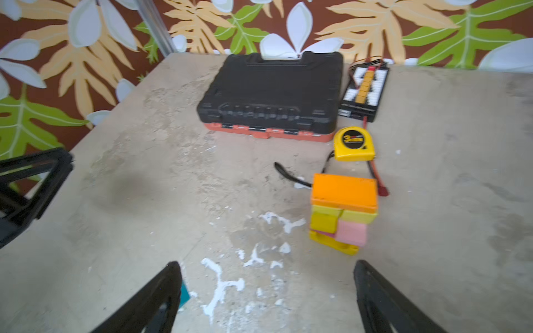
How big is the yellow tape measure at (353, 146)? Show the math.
Real size ≈ 5.5 cm
Endpoints: (353, 126), (354, 161)
Apparent size = √((354 - 353)² + (161 - 126)²) = 35 px
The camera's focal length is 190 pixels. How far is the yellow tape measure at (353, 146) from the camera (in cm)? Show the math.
Depth = focal length · real size / apparent size = 190 · 5.5 / 35 = 29.9 cm
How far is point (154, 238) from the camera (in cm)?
30.3
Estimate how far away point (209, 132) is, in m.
0.407
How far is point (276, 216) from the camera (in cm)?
28.6
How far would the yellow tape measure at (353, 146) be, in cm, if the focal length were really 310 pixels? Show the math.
Depth = focal length · real size / apparent size = 310 · 5.5 / 35 = 48.7 cm
